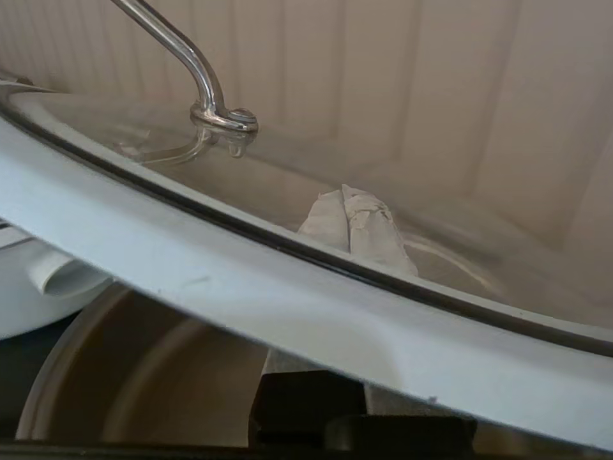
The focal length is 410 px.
(1) Is the surface at <328, 62> nearer to the camera than the surface at <583, 126>, or the other way round?
Solution: the surface at <583, 126>
(2) Please report how much more distance separates the camera from the surface at <450, 85> than from the surface at <583, 115>. Answer in centimeters.
Solution: about 4.9 centimeters
(3) 17 centimeters: is the surface at <324, 33> farther than that from the camera? Write 1 for yes and 0 for no.
Solution: 1
(4) In this picture, how far from the camera is the surface at <355, 53> (centimeters)?
Solution: about 34.6 centimeters
(5) Estimate how far from the lens the surface at <403, 145> is. Answer in centimeters.
Solution: about 34.4 centimeters
(6) Between the surface at <324, 33> and the surface at <403, 145>, how far is it (centimeters)?
Solution: about 12.3 centimeters
